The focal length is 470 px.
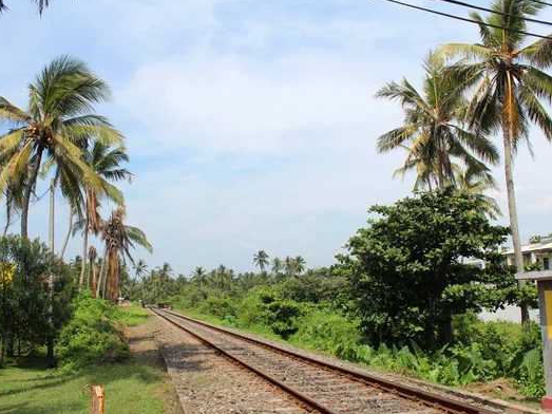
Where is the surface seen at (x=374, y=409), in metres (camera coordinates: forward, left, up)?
(7.51, -1.54, -3.18)

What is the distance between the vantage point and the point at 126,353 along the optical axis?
14.6 metres

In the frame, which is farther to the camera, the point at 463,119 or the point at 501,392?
the point at 463,119

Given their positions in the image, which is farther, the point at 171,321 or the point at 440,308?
the point at 171,321

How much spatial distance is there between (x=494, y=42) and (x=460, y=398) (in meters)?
13.3

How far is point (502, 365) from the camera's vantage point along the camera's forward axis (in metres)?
10.5

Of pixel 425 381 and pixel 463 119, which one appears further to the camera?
pixel 463 119

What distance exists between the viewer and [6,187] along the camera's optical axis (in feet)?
45.6

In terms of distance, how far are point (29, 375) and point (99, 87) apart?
873 cm

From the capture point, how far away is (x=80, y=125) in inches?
612

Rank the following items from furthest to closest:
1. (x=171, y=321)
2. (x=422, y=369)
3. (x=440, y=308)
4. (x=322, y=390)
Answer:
(x=171, y=321) → (x=440, y=308) → (x=422, y=369) → (x=322, y=390)

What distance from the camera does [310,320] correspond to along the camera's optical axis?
2389 cm

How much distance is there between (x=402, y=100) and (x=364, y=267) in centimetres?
1054

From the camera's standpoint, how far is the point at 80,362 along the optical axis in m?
12.7

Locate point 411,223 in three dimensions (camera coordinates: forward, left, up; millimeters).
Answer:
(13957, -3938, -478)

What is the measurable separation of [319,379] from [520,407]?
391cm

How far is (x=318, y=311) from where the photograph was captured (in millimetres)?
26259

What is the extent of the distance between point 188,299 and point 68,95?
51.4 meters

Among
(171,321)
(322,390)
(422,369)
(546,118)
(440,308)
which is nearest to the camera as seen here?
(322,390)

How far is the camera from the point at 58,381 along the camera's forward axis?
1099 cm

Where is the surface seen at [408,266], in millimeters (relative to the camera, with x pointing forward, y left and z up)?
(13319, -3699, -1662)

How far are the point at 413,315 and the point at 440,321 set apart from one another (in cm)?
83

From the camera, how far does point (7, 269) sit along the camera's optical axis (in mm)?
12709
